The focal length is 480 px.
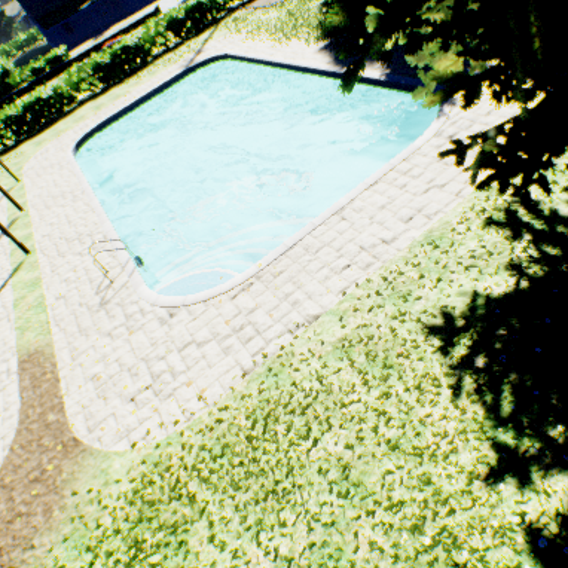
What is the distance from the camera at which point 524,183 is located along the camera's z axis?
698cm

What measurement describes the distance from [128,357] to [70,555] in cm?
387

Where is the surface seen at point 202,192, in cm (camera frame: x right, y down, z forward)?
(-350, -403, 2086)

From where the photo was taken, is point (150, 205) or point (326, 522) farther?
point (150, 205)

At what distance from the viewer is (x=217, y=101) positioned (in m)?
28.4

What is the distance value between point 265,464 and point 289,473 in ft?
1.51

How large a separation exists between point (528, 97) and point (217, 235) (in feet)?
42.9

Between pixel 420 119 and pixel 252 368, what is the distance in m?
10.4

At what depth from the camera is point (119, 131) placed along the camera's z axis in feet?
88.4

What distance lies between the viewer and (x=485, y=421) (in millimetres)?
6396

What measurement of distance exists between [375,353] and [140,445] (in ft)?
14.8

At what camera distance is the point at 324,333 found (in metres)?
8.74

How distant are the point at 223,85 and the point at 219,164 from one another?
26.2ft

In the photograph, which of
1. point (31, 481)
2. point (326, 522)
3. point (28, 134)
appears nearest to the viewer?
point (326, 522)

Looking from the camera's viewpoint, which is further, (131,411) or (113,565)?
(131,411)

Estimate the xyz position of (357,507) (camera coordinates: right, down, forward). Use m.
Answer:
(0.98, 2.92, 6.38)

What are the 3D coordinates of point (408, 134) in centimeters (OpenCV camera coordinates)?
(434, -522, 1603)

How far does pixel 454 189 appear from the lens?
9873 mm

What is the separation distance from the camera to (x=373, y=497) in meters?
6.42

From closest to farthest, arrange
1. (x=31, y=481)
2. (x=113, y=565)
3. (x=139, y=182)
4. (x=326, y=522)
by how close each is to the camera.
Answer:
(x=326, y=522) < (x=113, y=565) < (x=31, y=481) < (x=139, y=182)

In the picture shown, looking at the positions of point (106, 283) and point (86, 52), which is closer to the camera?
point (106, 283)

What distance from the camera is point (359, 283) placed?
9.23m

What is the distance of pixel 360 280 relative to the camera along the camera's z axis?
926 cm
